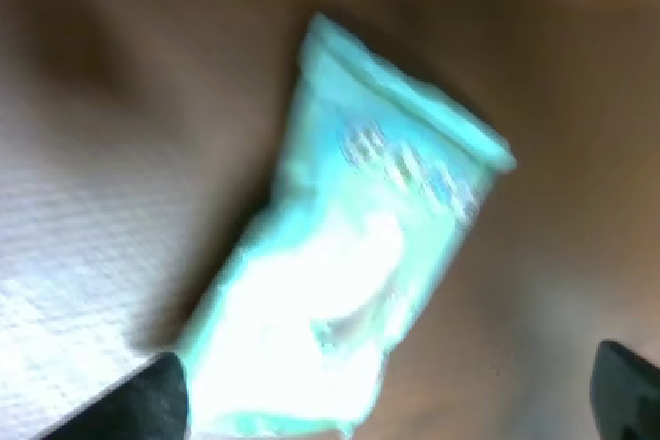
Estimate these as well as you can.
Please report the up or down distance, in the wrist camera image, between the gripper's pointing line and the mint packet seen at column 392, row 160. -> In the tool frame, the mint packet's up/down displacement from the approach line is 1.7 cm up.
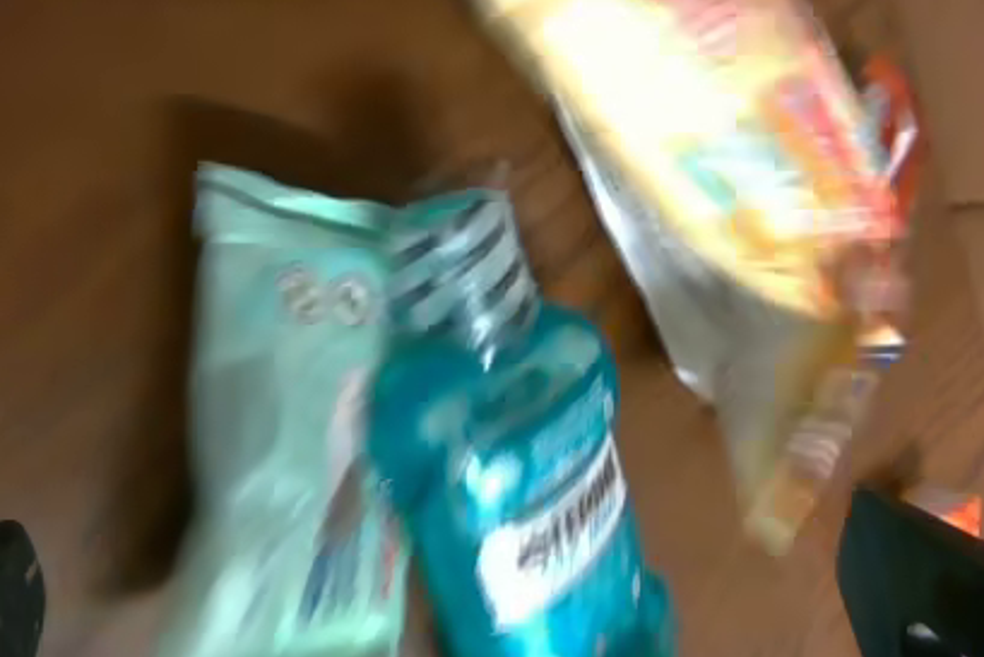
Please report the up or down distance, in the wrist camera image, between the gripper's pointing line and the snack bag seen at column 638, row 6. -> In the tool frame, the snack bag seen at column 638, row 6's up/down displacement from the approach line is 5.8 cm up.
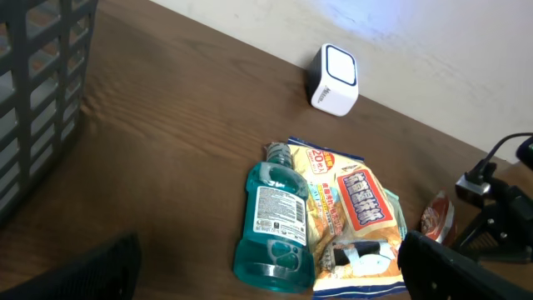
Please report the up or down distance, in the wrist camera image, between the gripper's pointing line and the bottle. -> In the tool frame, the bottle's up/down displacement from the approach line is 11.9 cm down.
